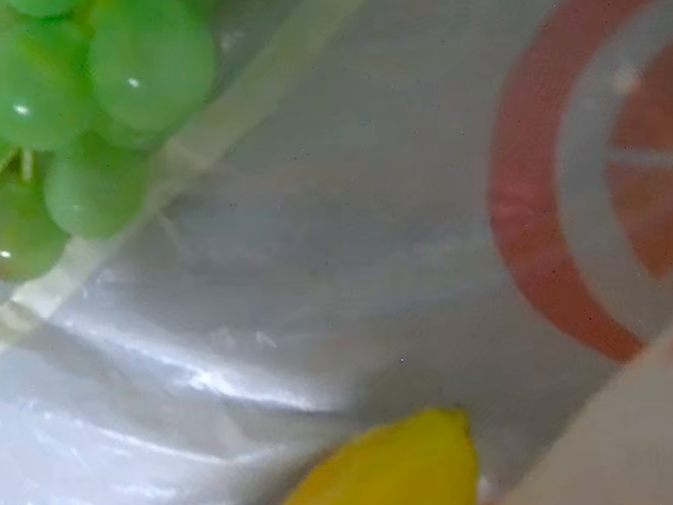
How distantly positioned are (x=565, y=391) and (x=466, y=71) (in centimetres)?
5.2

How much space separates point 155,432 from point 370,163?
66 millimetres

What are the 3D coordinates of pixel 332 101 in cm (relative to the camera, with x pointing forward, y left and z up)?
(11.9, 0.2, 2.5)

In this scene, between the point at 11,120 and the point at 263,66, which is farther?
the point at 263,66

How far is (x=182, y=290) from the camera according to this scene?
0.129m

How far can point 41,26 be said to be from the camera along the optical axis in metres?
0.091

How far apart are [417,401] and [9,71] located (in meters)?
0.087

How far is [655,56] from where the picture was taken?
4.50 inches

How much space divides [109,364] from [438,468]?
0.063m

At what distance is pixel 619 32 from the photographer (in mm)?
114

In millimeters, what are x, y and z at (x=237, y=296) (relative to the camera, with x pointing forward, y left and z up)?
(129, 20, -8)

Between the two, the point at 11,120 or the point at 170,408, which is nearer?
the point at 11,120

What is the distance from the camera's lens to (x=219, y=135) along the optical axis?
12.2cm

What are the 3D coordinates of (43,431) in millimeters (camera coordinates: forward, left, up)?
(139, 63, -36)

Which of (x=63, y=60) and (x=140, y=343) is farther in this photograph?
(x=140, y=343)

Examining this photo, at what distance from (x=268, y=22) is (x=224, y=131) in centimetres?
2.0

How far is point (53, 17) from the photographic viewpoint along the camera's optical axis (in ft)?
0.300

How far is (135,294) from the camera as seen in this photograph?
13.0 cm

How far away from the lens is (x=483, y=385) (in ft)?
0.423

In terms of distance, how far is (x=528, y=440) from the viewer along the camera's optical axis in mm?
131
